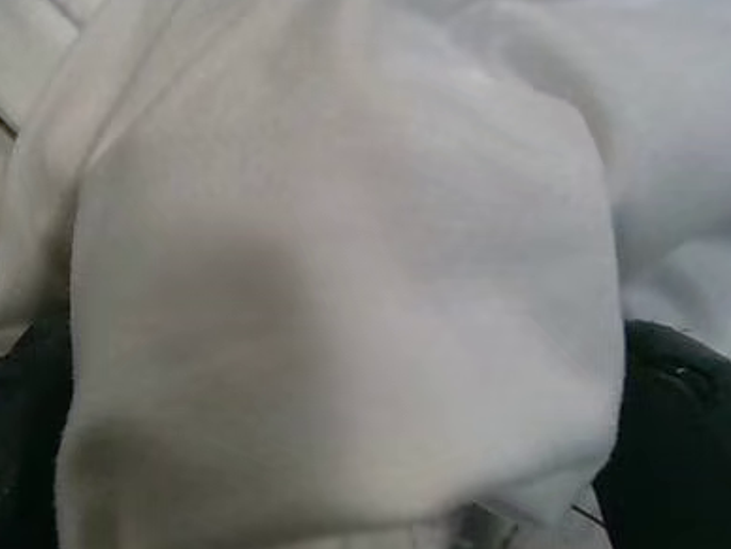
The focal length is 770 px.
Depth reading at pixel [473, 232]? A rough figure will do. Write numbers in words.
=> sixty-six millimetres
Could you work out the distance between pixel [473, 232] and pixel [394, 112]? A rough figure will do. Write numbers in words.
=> thirteen millimetres
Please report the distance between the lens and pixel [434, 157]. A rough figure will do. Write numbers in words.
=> sixty-seven millimetres
